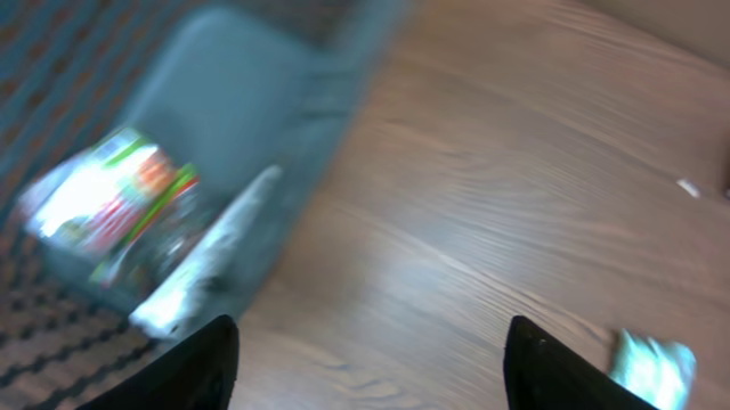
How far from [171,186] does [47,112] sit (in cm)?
11.6

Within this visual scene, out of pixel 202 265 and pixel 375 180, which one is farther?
pixel 375 180

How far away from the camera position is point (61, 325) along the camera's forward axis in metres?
0.326

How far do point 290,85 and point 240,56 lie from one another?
7.0 cm

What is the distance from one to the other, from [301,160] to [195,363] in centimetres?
35.7

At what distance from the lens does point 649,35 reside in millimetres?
483

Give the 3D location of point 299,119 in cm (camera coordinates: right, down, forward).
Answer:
(-7.7, -10.0, 42.4)

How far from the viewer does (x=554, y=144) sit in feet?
1.511

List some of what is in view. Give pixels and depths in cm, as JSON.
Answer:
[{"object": "basket", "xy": [34, 331], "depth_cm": 30.4}, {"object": "packets", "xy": [108, 205], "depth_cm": 33.0}, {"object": "teal packet", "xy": [653, 367], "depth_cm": 39.7}]

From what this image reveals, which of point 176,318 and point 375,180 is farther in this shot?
point 375,180

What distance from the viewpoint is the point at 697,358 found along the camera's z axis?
17.00 inches

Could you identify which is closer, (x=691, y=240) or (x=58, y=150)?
(x=58, y=150)

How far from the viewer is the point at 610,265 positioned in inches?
17.44

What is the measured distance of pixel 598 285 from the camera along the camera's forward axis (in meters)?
0.439

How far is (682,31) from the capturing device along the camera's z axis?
46.0 cm

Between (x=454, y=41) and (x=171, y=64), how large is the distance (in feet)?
1.132

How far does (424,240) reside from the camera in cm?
44.0

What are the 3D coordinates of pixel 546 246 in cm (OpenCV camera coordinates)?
(21.7, 4.9, 44.4)
